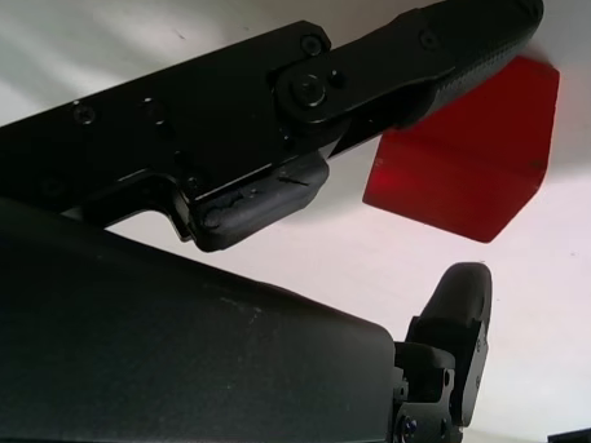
Q1. Guess how far the spot at (14, 101) is from the lens. Measure in cm. Just the number.
A1. 32.6

Q2. Measured from the camera, is the spot at (586, 289) farther than the spot at (243, 27)? Answer yes or no.
A2. yes

Q3. Compare the depth of the spot at (20, 94) and the spot at (326, 30); which is closer to the camera?
A3. spot at (326, 30)

Q4. Estimate depth: the spot at (132, 97). Measure in cm. Just the number.
A4. 8.1

